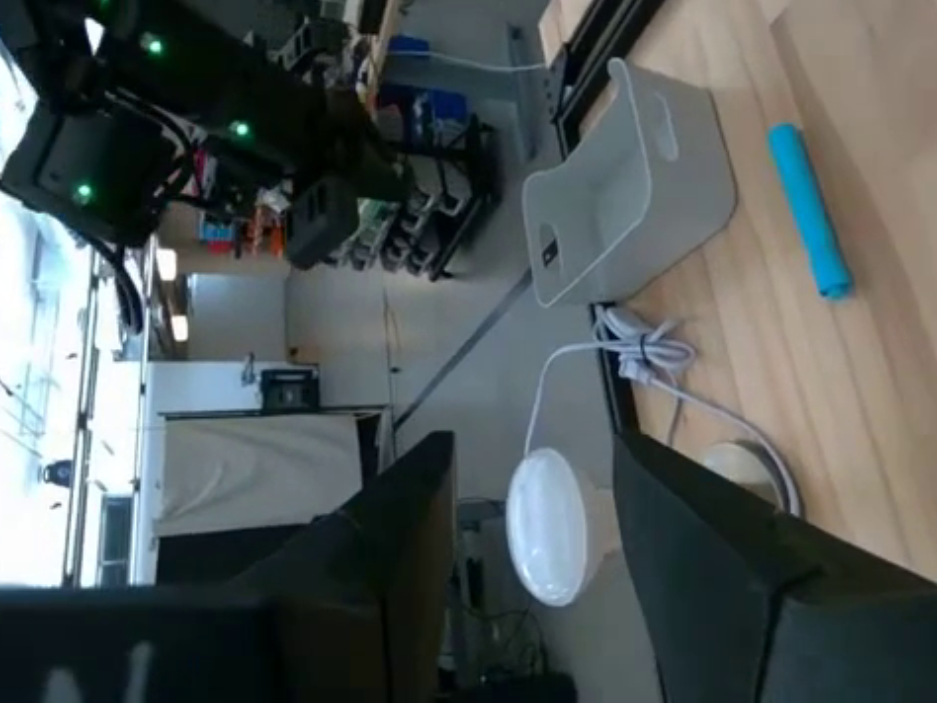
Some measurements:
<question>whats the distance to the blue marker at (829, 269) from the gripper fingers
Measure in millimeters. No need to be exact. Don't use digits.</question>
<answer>three hundred thirty-five millimetres</answer>
